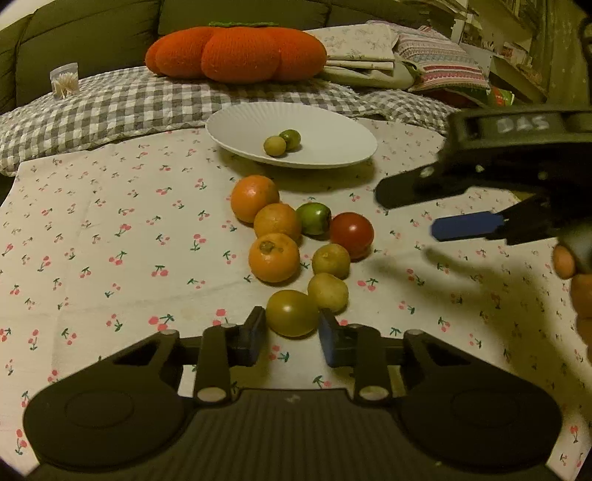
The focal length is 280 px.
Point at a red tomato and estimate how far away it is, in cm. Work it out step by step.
Pixel: (352, 229)
Endpoints: (334, 217), (369, 248)
Span in pixels = sqrt((369 - 334)^2 + (248 - 217)^2) = 47 px
Actual span: about 3.6 cm
Depth = focal length * actual span / span in pixels = 280 * 3.6 / 47 = 21.4 cm
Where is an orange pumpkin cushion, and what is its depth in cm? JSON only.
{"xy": [236, 51], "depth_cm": 33.5}
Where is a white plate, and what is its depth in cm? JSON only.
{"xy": [325, 127], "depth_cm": 36.7}
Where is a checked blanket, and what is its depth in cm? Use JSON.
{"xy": [111, 103], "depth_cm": 32.0}
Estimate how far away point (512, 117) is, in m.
0.062
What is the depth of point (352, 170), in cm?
33.0
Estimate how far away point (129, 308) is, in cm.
16.1
